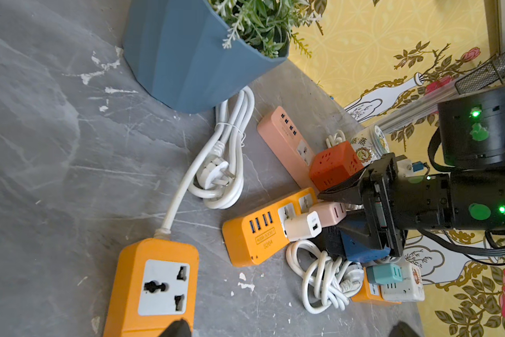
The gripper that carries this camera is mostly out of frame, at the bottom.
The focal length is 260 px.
Which direction, left or right, aligns the end effector with the white plug at pixel (302, 227)?
=> right
Need depth of the white plug at pixel (302, 227) from the camera. Report lengths in cm. Roughly is fine.
=> 30
